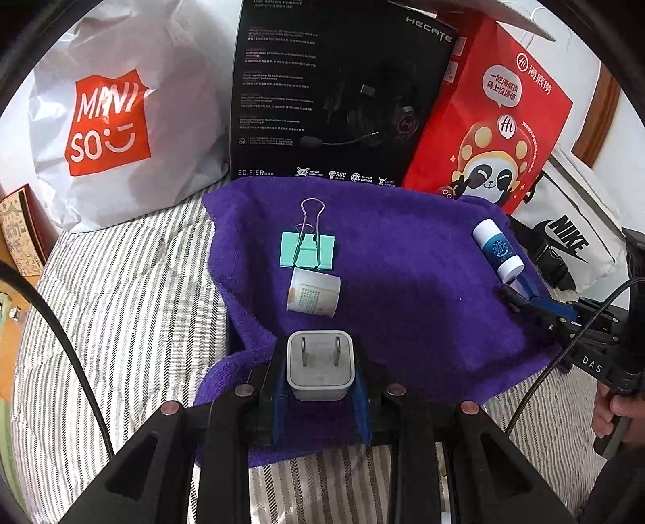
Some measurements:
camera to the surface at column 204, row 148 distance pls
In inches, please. ~8.1 inches.
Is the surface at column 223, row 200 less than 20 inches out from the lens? Yes.
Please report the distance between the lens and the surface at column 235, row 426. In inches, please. ~2.4 inches.
